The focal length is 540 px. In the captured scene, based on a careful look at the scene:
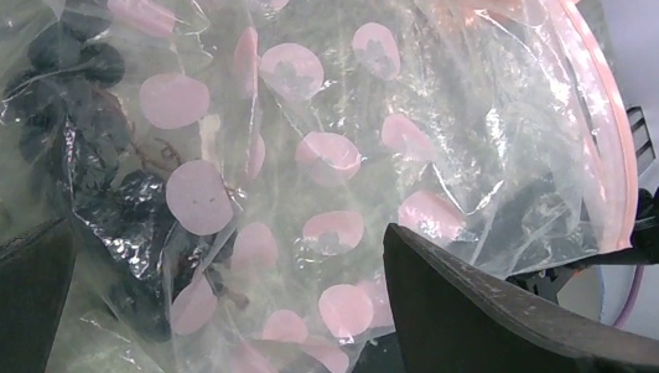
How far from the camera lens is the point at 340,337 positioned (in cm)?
23.6

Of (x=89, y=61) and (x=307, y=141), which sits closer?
(x=89, y=61)

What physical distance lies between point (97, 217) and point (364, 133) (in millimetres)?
112

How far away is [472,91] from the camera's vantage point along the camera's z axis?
0.856 ft

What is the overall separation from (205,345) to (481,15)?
0.658 feet

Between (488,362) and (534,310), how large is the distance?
0.012 meters

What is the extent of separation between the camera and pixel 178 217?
0.560ft

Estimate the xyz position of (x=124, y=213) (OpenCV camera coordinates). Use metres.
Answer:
(-0.066, 0.009, 0.165)

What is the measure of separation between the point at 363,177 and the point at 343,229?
0.024m

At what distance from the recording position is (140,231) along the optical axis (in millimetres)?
165

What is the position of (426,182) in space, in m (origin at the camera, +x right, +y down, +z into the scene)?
(0.041, -0.002, 0.242)

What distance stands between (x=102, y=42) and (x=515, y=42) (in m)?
0.190

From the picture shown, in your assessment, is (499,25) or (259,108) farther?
(499,25)

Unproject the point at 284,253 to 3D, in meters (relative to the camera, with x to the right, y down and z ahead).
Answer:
(-0.019, 0.027, 0.215)

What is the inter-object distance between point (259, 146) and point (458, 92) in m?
0.110

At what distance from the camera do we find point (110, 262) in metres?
0.162

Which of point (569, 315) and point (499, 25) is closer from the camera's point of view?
point (569, 315)

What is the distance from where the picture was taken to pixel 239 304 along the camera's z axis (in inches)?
7.73

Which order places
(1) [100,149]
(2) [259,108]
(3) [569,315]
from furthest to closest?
1. (2) [259,108]
2. (1) [100,149]
3. (3) [569,315]

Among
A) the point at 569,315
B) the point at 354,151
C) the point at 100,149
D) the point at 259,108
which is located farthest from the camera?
the point at 354,151

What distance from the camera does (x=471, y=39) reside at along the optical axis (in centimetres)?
26.5

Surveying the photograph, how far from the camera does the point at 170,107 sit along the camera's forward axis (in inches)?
7.05

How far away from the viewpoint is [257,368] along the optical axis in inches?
7.54
